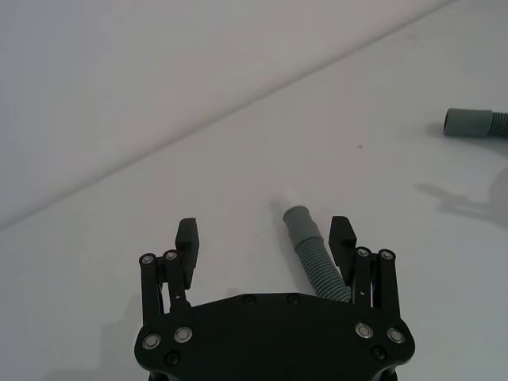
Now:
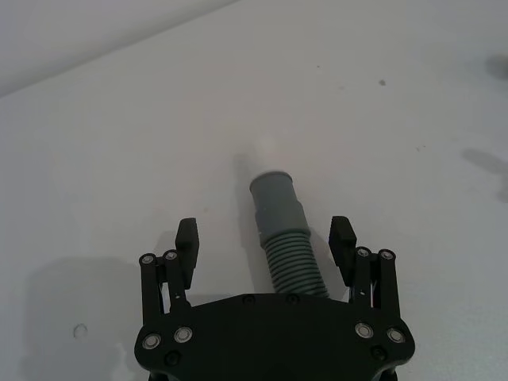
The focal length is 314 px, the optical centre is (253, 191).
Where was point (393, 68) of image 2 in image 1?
[366, 141]
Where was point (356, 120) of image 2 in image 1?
[346, 176]
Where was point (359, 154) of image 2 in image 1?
[350, 197]
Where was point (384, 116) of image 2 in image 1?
[363, 172]
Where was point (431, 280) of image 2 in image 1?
[401, 266]
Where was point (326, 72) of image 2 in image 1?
[323, 147]
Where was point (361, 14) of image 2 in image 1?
[342, 107]
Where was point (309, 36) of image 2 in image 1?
[309, 125]
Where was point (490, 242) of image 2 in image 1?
[435, 241]
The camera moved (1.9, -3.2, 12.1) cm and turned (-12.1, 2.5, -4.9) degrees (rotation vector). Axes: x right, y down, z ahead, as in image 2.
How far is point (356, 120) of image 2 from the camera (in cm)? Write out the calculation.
Same point in image 1: (346, 176)
Lens distortion: small
Corrected for the turn = (346, 176) rotated by (12.1, -2.5, 4.9) degrees = (338, 116)
Shift in x = 338 − 356 = -18 px
Pixels from centre = 338 − 253 = 85 px
Depth = (focal length × move right − pixels from centre × move ahead) / shift = (314 × 1.9 − 85 × 12.1) / (-18) = (596.6 − 1028.5) / (-18) = -431.9 / (-18) = 24.0 cm
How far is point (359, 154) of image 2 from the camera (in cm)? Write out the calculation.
Same point in image 1: (350, 197)
Lens distortion: small
Corrected for the turn = (350, 197) rotated by (12.1, -2.5, 4.9) degrees = (339, 138)
Shift in x = 339 − 359 = -20 px
Pixels from centre = 339 − 253 = 86 px
Depth = (focal length × move right − pixels from centre × move ahead) / shift = (314 × 1.9 − 86 × 12.1) / (-20) = (596.6 − 1040.6) / (-20) = -444 / (-20) = 22.2 cm
